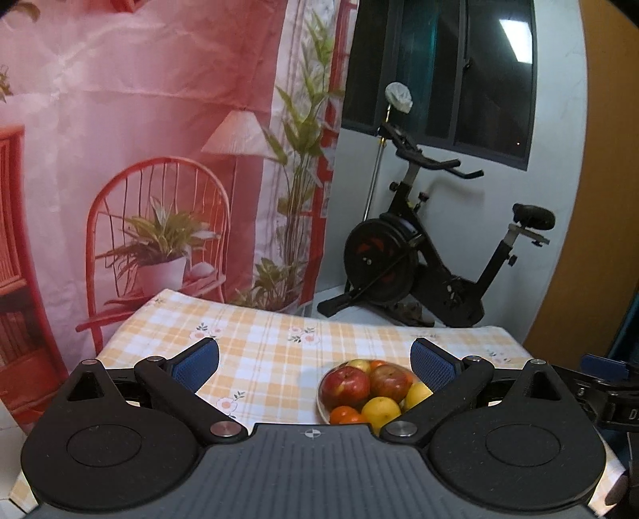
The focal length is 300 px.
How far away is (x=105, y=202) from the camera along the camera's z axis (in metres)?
0.492

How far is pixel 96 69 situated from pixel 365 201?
5.398 feet

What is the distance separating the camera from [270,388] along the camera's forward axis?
43.9cm

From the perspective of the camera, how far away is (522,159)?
1.224 meters

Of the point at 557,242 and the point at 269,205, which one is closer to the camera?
the point at 269,205

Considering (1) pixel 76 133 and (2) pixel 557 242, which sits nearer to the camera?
(1) pixel 76 133

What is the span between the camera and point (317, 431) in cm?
5.8

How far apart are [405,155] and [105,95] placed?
1.152m

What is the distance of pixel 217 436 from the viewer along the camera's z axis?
56 mm

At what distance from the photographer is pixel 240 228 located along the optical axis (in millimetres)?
855

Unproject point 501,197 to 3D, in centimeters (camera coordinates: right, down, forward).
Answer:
(96.9, -37.4, 128.0)

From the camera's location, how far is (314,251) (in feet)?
3.957

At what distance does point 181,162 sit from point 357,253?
120.9 centimetres

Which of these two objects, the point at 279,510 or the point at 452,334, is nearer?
the point at 279,510

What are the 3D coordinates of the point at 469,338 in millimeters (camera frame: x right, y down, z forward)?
(379, 164, 637)

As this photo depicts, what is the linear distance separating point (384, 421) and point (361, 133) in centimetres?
164.3

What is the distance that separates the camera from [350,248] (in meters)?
1.712

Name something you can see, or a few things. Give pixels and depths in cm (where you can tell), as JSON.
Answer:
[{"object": "printed red backdrop", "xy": [139, 159], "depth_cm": 52.4}, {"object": "checked tablecloth", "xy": [271, 347], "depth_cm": 53.6}, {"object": "exercise bike", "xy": [423, 259], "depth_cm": 146.1}, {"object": "white bowl", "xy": [323, 408], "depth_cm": 39.2}, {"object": "orange wall", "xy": [599, 199]}]
